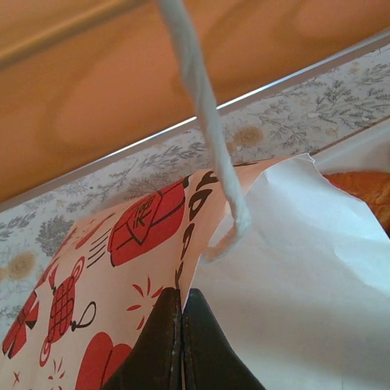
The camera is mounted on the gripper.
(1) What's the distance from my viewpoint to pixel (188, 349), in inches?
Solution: 2.4 inches
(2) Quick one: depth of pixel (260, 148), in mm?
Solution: 436 millimetres
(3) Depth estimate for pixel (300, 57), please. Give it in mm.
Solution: 521 millimetres
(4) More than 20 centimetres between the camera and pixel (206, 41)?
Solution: yes
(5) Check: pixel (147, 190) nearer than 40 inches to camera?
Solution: yes
